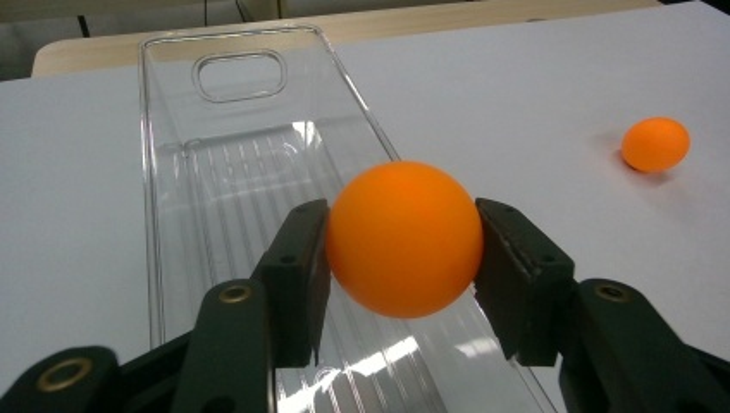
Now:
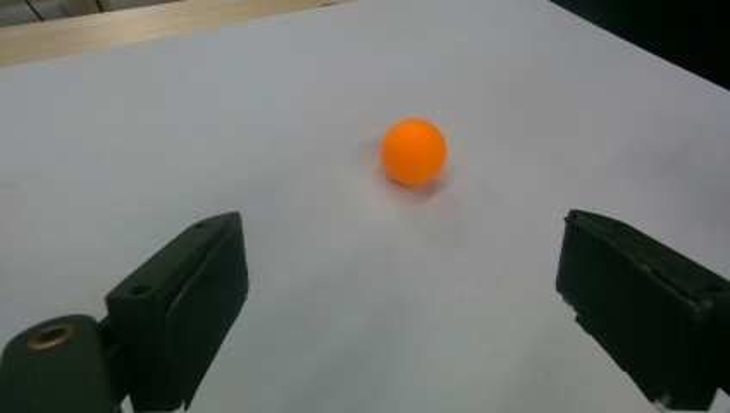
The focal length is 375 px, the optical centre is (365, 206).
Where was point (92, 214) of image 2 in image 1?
[413, 152]
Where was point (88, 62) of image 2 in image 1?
[379, 49]
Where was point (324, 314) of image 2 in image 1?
[590, 248]
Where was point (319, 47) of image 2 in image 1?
[544, 55]
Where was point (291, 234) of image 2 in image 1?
[554, 191]
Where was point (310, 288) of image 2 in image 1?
[576, 229]
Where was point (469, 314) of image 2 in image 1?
[708, 274]
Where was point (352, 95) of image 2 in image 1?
[579, 97]
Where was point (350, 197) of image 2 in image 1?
[593, 173]
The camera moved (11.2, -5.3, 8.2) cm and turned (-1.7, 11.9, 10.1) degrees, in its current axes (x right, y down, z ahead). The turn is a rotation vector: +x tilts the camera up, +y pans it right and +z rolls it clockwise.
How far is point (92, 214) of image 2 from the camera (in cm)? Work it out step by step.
Same point in image 1: (413, 152)
Lens distortion: small
Corrected for the turn = (413, 152) rotated by (1.7, -11.9, -10.1) degrees = (324, 140)
Parallax in x = 324 − 92 = 232 px
Pixels from centre = 324 − 365 = -41 px
Depth = (focal length × move right − pixels from centre × move ahead) / parallax = (375 × 11.2 − (-41) × 8.2) / 232 = (4200 − (-336.2)) / 232 = 4536.2 / 232 = 19.6 cm
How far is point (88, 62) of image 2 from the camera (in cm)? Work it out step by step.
Same point in image 1: (379, 49)
Lens distortion: small
Corrected for the turn = (379, 49) rotated by (1.7, -11.9, -10.1) degrees = (271, 39)
Parallax in x = 271 − 88 = 183 px
Pixels from centre = 271 − 365 = -94 px
Depth = (focal length × move right − pixels from centre × move ahead) / parallax = (375 × 11.2 − (-94) × 8.2) / 183 = (4200 − (-770.8)) / 183 = 4970.8 / 183 = 27.2 cm
